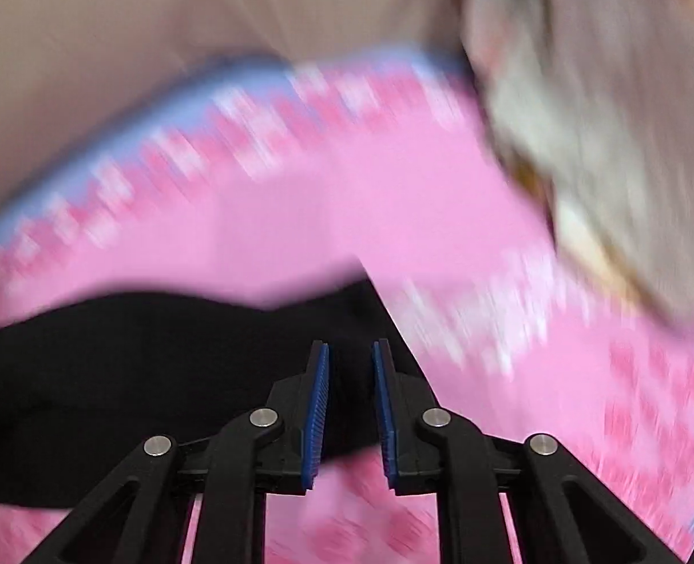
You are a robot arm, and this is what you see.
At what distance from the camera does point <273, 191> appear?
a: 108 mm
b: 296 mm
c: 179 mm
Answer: b
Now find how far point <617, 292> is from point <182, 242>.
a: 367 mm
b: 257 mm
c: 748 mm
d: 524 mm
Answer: a
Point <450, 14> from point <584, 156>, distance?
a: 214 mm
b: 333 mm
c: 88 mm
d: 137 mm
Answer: a
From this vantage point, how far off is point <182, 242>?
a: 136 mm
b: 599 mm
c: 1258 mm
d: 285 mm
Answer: d
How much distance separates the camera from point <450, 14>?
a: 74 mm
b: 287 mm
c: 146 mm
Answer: b
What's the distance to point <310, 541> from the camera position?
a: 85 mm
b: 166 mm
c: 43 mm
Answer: b
